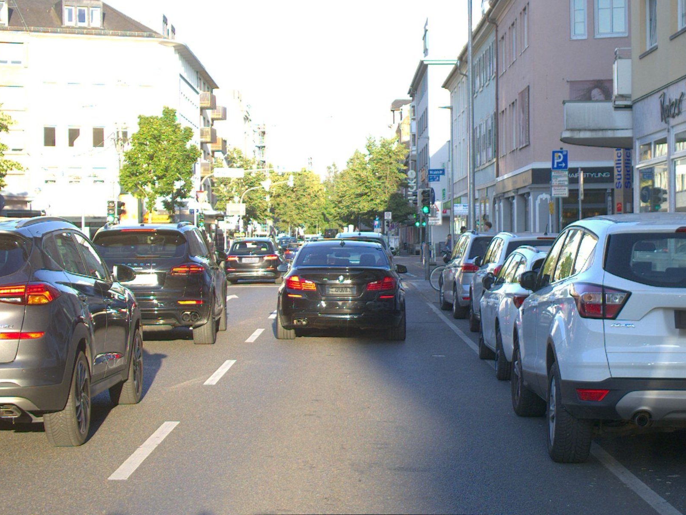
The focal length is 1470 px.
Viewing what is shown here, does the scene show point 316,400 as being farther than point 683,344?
Yes

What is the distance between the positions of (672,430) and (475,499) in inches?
57.3

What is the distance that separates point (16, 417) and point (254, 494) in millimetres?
2019

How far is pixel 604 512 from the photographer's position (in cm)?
819

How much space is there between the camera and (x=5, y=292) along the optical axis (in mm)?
9703

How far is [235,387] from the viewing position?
1510 centimetres

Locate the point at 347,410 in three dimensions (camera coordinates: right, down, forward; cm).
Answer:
(4, 135, 1306)

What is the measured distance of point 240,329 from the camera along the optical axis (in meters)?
23.8

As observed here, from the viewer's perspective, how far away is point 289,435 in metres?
11.4

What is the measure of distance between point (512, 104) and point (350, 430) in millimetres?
52866

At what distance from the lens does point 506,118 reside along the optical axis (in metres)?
66.7

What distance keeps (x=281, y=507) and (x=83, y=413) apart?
8.06 ft

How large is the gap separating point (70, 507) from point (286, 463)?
74.5 inches

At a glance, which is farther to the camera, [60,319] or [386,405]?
[386,405]

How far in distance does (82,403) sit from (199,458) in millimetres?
906

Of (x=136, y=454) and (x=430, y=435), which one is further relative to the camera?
(x=430, y=435)

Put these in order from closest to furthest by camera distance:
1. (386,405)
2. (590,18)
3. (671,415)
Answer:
1. (671,415)
2. (386,405)
3. (590,18)

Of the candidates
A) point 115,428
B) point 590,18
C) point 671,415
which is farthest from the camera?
point 590,18

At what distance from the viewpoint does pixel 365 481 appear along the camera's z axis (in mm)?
9281

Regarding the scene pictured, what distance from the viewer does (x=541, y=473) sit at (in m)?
9.63

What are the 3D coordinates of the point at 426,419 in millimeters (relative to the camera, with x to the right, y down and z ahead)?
(712, 1370, 12542)

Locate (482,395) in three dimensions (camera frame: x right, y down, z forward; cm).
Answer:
(138, 134, 1446)

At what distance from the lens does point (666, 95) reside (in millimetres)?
30776
